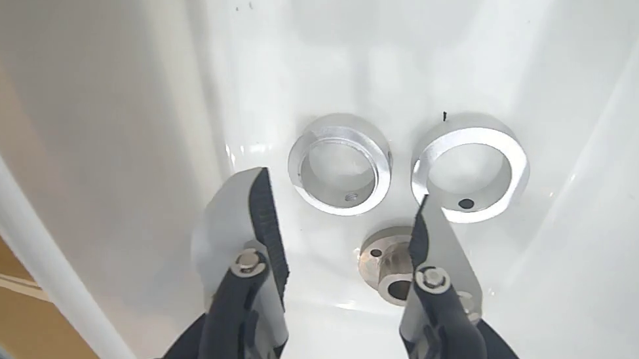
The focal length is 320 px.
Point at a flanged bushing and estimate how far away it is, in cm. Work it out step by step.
Position in the image: (384, 264)
Endpoints: (384, 227), (384, 300)
Apparent span = 300 − 227 = 73 px
Real span ≈ 4.2 cm
Distance = focal length × real span ÷ apparent span = 320 × 4.2 ÷ 73 = 18.4 cm
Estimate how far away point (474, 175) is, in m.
0.152
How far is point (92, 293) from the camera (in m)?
0.099
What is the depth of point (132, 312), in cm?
12.0
